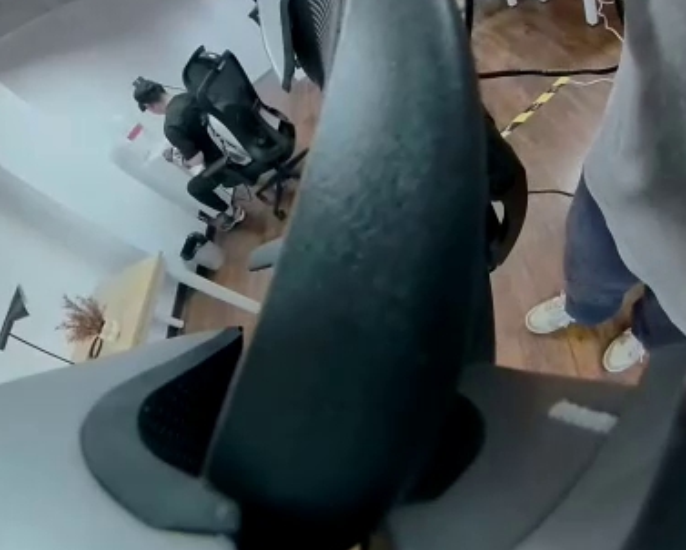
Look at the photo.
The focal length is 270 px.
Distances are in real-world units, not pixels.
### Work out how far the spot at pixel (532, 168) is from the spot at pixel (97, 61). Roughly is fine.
377 cm

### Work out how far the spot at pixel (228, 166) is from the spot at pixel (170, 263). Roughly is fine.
81 cm

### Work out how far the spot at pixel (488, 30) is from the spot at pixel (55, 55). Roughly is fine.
398 cm

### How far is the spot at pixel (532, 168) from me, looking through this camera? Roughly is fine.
137 cm

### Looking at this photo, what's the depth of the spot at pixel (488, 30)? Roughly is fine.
173 cm

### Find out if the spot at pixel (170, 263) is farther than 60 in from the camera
No

